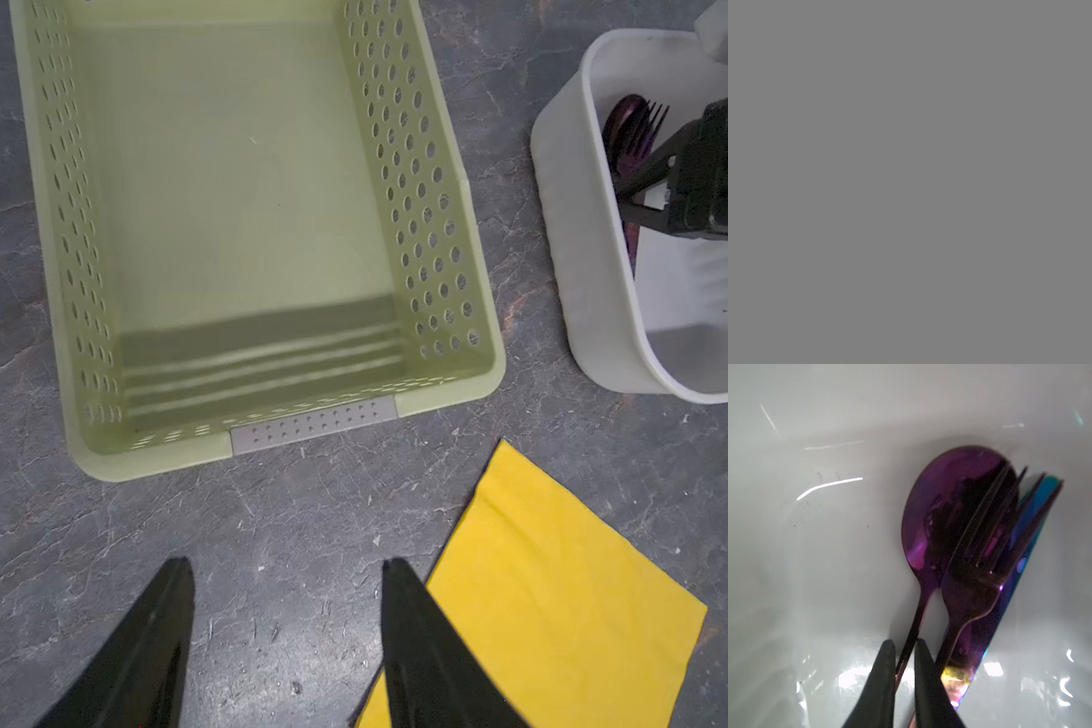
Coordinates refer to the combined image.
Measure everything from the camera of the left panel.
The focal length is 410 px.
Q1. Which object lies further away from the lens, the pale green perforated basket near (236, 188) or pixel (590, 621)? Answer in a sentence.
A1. For the pale green perforated basket near (236, 188) versus pixel (590, 621), the deeper object is pixel (590, 621).

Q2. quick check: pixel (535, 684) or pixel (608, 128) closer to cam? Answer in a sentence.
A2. Looking at pixel (535, 684) and pixel (608, 128), the camera sits closer to pixel (535, 684).

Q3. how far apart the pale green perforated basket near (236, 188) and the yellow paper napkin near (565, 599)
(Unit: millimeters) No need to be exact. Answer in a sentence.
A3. The direct distance between the pale green perforated basket near (236, 188) and the yellow paper napkin near (565, 599) works out to 349 millimeters.

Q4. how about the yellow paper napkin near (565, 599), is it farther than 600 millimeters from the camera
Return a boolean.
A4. false

